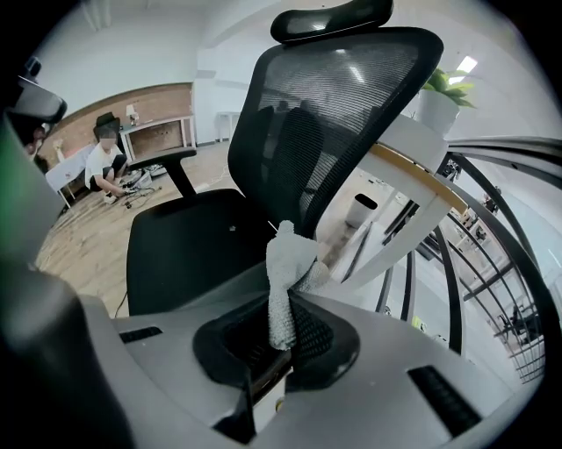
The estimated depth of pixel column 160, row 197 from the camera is 108.9 cm.
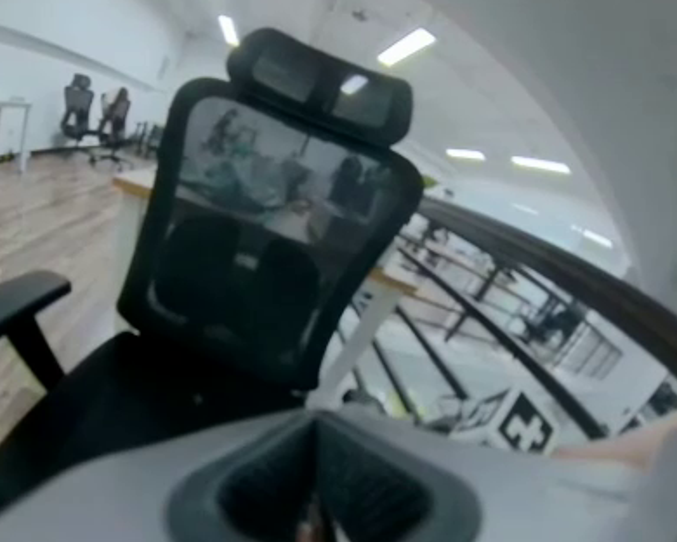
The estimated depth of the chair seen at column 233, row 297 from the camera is 46.6 cm.
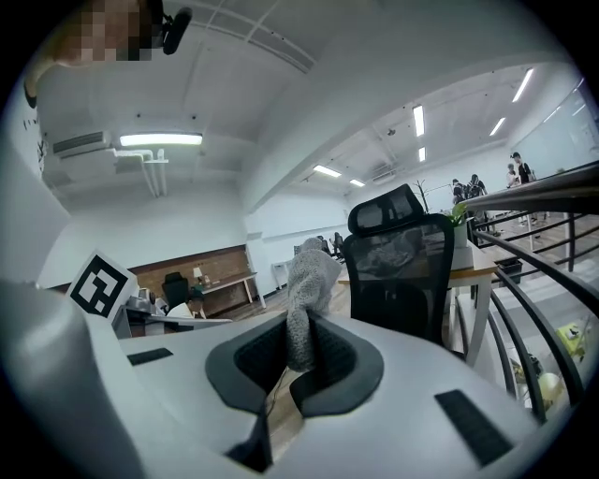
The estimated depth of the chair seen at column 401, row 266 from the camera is 48.9 cm.
